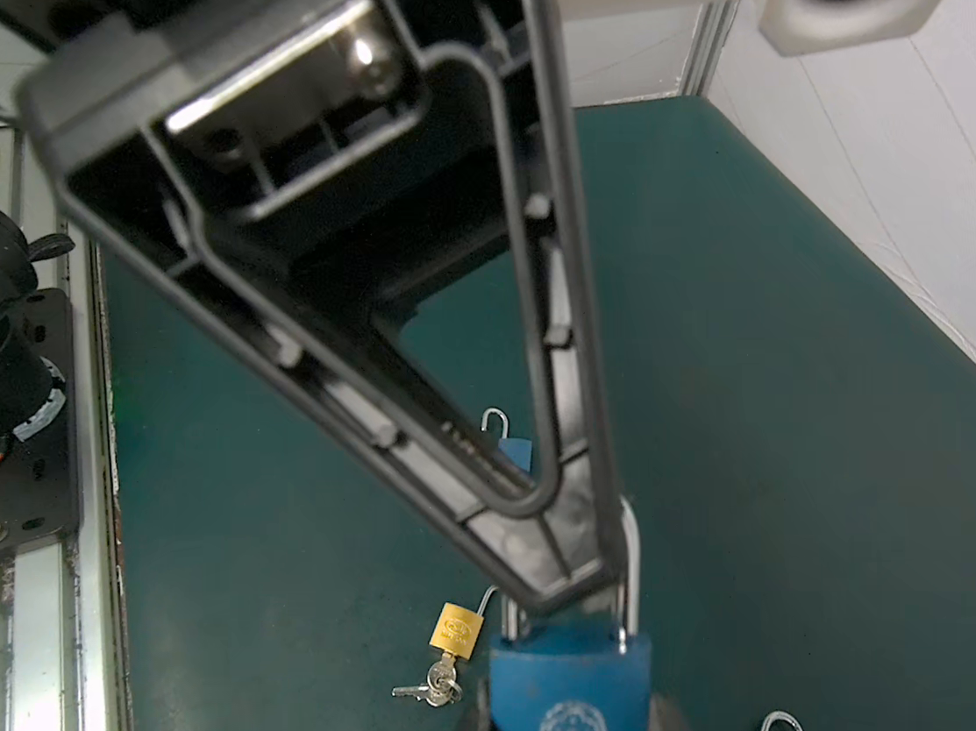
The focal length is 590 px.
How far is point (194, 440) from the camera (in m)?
0.395
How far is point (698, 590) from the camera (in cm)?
39.7
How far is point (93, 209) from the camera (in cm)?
6.8
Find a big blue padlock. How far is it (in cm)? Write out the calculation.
Pixel: (566, 680)
Edges: (489, 668), (651, 668)
Size in the image = 651 − 489 = 162 px
Real size ≈ 2.4 cm
Distance from the camera = focal length × real size / size in the image = 590 × 2.4 / 162 = 8.7 cm
